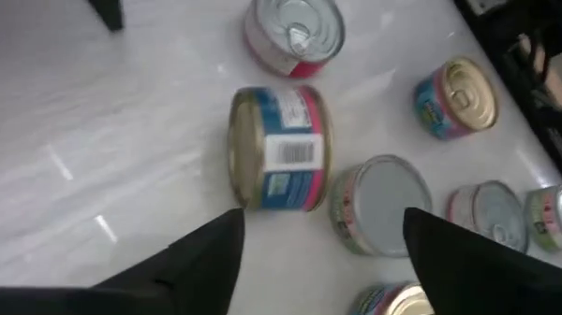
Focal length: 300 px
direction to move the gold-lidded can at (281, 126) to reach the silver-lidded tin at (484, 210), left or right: right
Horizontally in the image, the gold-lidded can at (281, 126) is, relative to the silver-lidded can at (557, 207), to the left.
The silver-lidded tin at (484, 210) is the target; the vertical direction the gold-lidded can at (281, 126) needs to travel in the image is down.
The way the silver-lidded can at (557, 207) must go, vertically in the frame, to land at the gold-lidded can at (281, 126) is up.
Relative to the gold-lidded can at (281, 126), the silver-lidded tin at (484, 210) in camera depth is farther.
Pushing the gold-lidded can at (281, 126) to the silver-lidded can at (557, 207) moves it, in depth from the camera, farther
